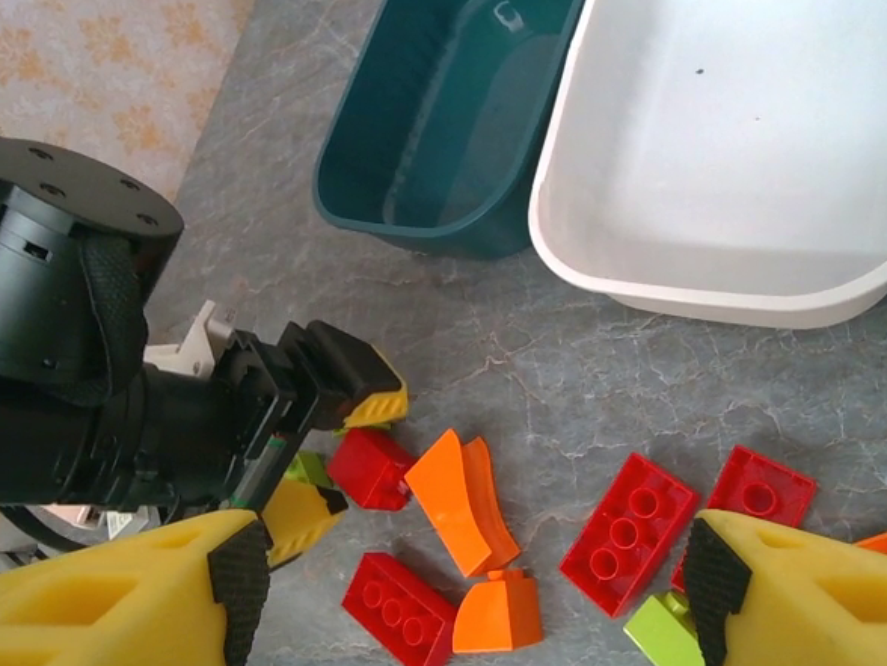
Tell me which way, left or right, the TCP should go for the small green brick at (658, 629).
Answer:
Right
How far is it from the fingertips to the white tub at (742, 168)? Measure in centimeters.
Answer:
27.2 cm
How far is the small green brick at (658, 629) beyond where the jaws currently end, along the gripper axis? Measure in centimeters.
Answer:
8.4 cm
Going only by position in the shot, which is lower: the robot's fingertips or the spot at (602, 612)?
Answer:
The spot at (602, 612)
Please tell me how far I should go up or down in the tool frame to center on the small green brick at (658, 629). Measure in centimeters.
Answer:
13.8 cm down
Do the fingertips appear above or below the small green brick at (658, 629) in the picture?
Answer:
Above
